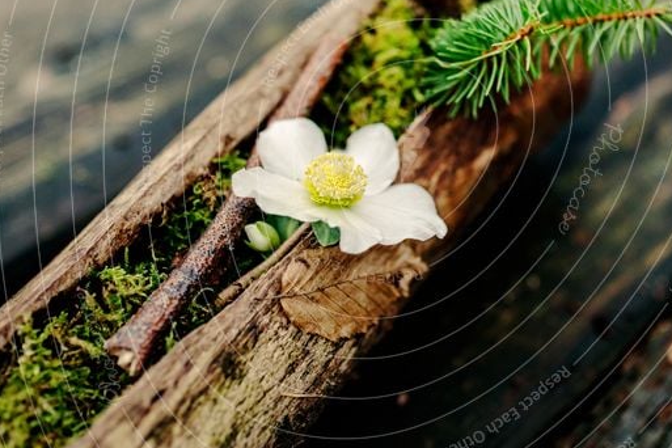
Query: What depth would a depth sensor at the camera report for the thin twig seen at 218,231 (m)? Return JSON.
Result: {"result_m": 0.260}
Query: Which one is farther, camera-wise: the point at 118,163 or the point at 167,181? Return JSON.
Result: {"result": "point at 118,163"}
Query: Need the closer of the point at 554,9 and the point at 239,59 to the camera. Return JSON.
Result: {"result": "point at 554,9"}
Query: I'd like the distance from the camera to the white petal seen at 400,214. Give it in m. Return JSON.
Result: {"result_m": 0.264}
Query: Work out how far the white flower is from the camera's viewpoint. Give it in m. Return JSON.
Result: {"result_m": 0.259}
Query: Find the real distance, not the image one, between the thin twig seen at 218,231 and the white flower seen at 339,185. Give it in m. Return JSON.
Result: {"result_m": 0.037}
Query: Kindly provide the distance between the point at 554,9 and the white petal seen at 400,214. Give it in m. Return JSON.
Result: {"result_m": 0.078}
